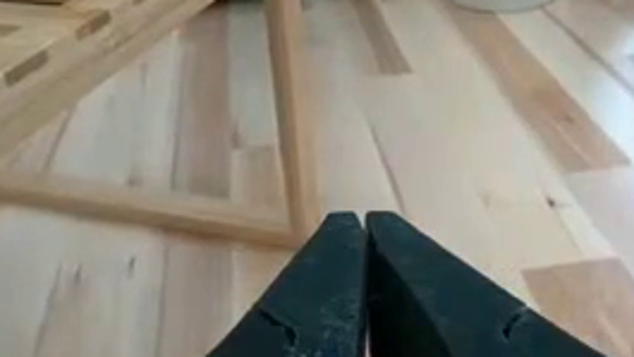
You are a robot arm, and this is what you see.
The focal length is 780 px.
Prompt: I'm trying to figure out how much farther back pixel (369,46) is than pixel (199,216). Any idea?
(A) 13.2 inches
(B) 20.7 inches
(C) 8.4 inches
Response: (C)

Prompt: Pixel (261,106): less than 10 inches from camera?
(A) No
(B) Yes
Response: (A)

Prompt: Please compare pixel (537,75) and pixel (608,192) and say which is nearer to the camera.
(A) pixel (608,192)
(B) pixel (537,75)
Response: (A)

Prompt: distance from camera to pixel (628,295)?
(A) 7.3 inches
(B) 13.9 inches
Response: (B)

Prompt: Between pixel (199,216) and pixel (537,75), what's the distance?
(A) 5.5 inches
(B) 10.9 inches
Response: (B)

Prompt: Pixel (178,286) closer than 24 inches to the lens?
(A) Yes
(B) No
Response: (A)

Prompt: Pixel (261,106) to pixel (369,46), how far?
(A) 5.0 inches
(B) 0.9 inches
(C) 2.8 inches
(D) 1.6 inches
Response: (A)

